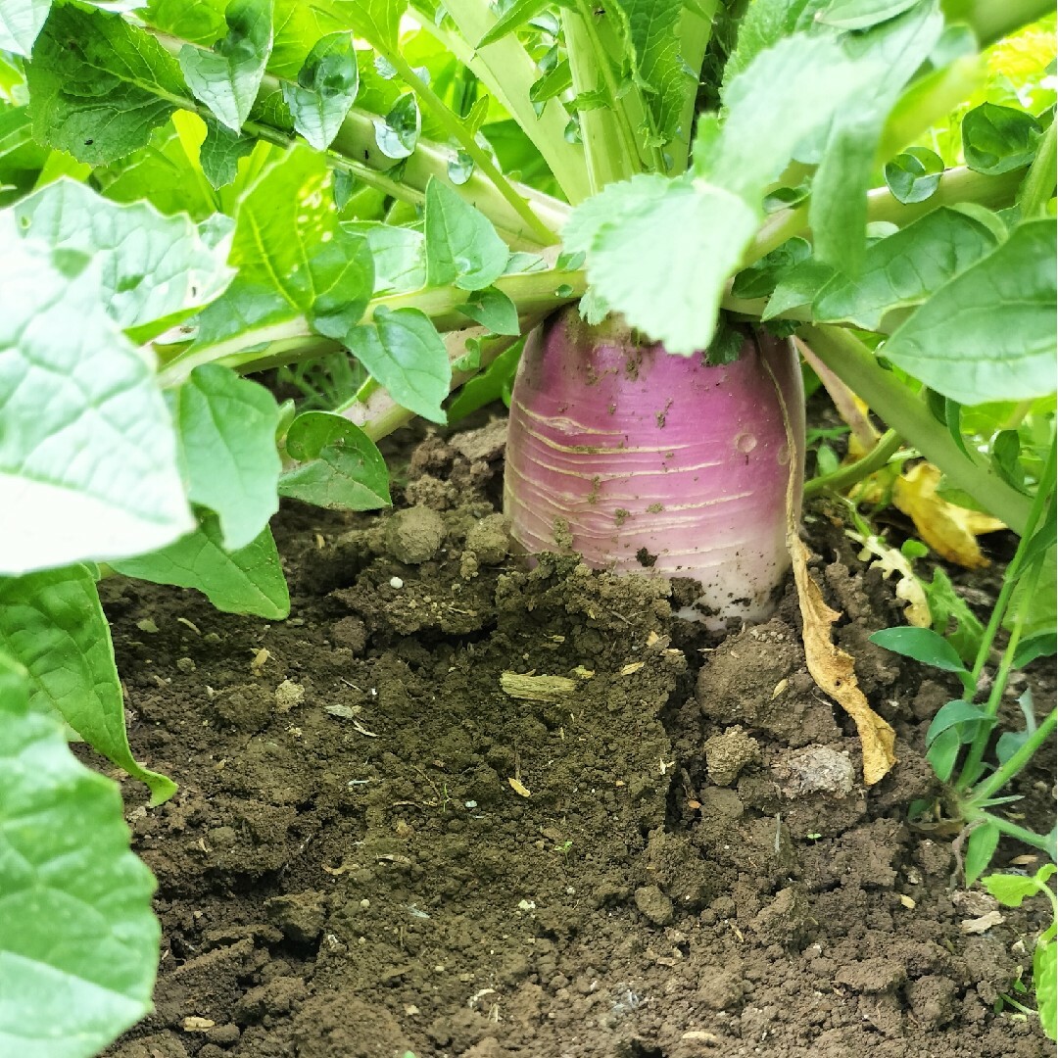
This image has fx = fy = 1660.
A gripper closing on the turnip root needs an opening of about 0.095 metres.
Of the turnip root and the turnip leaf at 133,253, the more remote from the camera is the turnip root.
